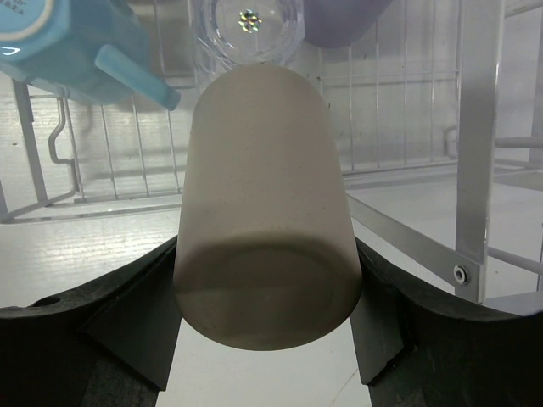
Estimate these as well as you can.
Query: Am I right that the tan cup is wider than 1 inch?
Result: yep
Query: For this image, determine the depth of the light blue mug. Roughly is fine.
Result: 7 inches
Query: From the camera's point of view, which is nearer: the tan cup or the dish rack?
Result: the tan cup
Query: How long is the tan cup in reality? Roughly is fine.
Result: 4 inches
